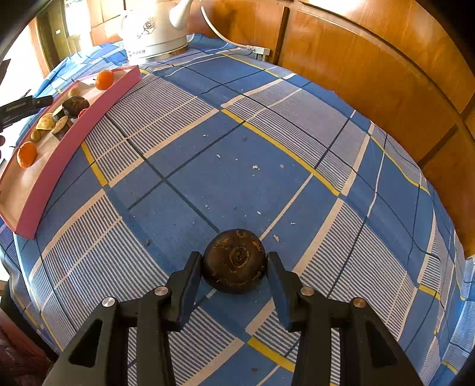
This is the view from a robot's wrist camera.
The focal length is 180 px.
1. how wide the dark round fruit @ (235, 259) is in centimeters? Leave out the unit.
3.9
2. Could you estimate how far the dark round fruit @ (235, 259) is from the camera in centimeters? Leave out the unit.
10.8
